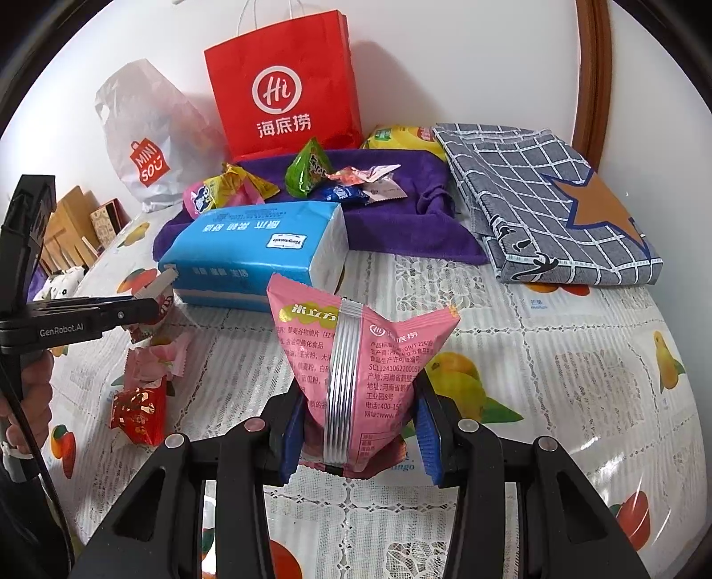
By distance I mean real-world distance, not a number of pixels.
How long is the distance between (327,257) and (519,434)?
0.585 feet

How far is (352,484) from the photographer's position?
12.5 cm

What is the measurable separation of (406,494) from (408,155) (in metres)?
0.397

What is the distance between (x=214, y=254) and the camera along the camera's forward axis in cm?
18.4

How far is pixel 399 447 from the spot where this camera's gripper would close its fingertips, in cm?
3.9

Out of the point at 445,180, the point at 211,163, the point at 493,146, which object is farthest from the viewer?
the point at 211,163

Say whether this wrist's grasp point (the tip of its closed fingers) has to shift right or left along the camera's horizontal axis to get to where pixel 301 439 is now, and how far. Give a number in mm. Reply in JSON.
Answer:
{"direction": "left", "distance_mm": 22}

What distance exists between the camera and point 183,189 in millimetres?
403

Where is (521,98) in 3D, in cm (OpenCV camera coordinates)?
(31.0, -39.4, 35.0)

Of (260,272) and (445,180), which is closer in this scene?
(260,272)

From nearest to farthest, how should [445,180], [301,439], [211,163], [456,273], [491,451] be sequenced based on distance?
[491,451] < [301,439] < [456,273] < [445,180] < [211,163]

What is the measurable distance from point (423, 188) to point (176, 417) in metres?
0.337

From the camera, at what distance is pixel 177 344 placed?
175mm

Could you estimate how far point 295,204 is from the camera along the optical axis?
0.213m

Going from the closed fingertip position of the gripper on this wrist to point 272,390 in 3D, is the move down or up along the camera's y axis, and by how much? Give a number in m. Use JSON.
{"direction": "down", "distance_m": 0.022}

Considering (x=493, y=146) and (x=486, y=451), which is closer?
(x=486, y=451)

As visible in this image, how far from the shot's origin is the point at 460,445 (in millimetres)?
70

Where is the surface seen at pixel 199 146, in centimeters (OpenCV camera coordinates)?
(-28.5, -27.7, 36.5)

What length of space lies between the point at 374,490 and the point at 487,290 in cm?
17.3

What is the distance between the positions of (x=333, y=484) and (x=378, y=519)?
0.104 feet

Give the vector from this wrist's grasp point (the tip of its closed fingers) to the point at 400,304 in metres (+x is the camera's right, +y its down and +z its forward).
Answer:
(0.030, -0.035, 0.082)

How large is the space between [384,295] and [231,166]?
0.281 metres

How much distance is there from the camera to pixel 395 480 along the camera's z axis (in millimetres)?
125

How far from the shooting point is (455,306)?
204 millimetres

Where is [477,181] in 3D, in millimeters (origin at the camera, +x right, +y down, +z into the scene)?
(120, -125, 244)

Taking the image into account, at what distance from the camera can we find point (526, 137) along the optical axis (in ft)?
1.084
